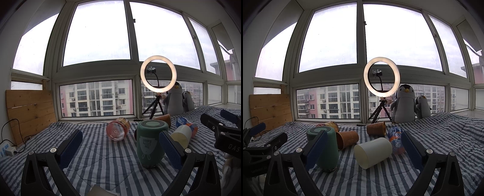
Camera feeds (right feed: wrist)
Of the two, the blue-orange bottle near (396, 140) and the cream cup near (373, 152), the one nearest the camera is the cream cup.
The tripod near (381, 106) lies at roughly 0.610 m from the camera.
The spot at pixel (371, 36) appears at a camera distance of 0.676 m.
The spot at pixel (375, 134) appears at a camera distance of 0.427 m.
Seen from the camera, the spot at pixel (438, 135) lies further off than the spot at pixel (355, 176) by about 0.138 m.
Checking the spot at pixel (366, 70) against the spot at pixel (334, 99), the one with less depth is the spot at pixel (366, 70).
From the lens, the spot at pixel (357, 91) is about 0.738 m away.
